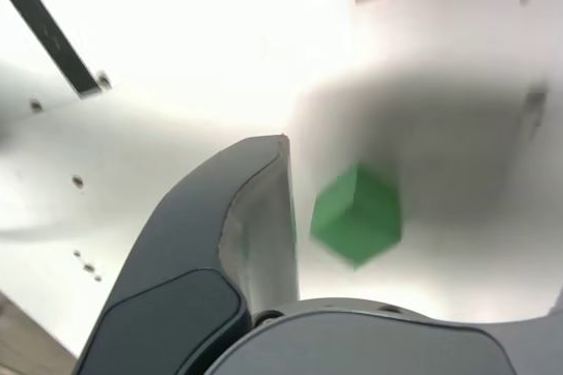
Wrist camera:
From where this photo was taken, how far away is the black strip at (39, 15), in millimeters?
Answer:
about 237 millimeters
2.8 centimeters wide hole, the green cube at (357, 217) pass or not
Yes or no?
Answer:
no
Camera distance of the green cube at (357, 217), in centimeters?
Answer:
about 23.5 centimeters
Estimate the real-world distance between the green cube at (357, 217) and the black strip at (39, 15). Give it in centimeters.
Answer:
about 22.1 centimeters
